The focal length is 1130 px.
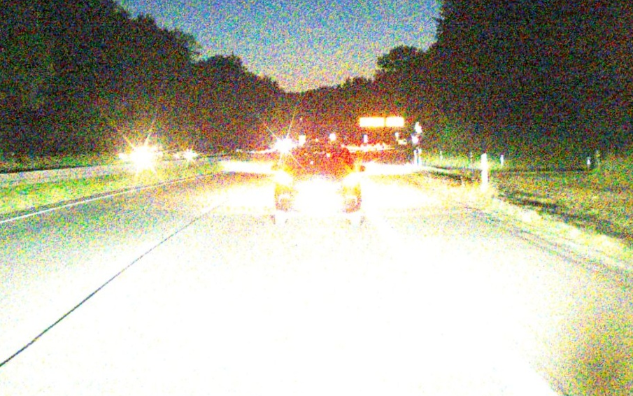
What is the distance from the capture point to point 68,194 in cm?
3033

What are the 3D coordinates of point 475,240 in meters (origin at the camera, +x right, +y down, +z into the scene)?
(2.69, 0.67, 19.12)

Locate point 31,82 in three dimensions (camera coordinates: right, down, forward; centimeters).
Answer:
(-1969, -761, 7758)

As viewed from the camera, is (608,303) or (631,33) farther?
(631,33)

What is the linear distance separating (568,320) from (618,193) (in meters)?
24.9

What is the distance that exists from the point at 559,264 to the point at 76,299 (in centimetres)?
690

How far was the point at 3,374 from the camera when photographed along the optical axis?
25.3 feet

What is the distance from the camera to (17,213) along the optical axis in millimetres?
25045

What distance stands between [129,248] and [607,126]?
57642 millimetres

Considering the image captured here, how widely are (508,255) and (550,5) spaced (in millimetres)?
62505

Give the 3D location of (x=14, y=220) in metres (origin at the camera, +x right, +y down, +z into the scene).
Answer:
(-6.24, 0.44, 23.33)

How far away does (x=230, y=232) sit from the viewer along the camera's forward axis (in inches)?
801

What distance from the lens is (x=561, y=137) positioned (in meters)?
76.6

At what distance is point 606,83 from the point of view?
70.2 m

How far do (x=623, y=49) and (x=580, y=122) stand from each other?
7128mm

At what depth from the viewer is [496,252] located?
1703cm

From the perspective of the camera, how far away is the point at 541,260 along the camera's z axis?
15.8 meters

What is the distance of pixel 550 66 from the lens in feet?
243

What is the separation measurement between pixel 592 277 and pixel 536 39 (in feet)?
220
